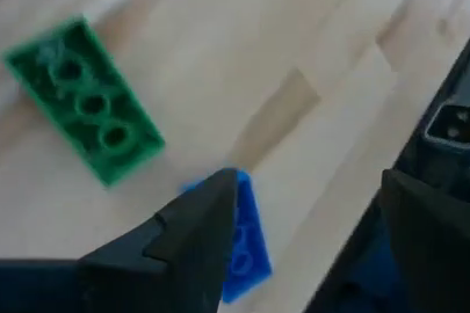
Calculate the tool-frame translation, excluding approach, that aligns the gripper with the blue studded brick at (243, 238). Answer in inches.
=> 1.2 to the left, then 2.9 down
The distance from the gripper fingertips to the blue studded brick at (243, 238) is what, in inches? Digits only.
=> 4.4
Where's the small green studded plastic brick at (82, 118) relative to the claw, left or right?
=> left
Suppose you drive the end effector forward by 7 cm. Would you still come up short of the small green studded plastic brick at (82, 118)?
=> No
